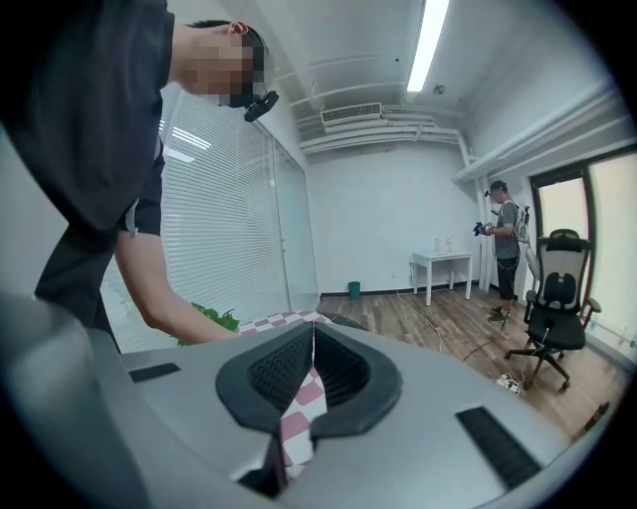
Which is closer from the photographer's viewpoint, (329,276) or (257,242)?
(257,242)

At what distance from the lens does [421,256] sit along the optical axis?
2.025 metres

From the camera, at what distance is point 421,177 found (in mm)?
2209

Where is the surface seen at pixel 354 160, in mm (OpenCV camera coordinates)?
(664, -1650, 2451)

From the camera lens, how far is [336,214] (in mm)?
2576

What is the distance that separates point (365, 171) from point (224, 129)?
90.91 inches

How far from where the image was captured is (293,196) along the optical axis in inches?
73.29

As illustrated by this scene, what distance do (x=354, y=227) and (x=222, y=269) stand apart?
2.175m

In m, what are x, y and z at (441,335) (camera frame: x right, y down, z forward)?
(1.284, 0.884, 1.182)

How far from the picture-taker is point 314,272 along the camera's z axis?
246.7 cm

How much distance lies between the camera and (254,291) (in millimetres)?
1005

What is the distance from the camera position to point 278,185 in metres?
1.495

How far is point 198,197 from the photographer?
622 millimetres

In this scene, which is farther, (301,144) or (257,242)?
(301,144)

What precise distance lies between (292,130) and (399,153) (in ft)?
6.295

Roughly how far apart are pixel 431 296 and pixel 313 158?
3226mm

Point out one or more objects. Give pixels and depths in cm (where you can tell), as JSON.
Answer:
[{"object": "chair", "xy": [558, 297]}, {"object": "white table", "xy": [444, 255], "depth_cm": 179.5}]
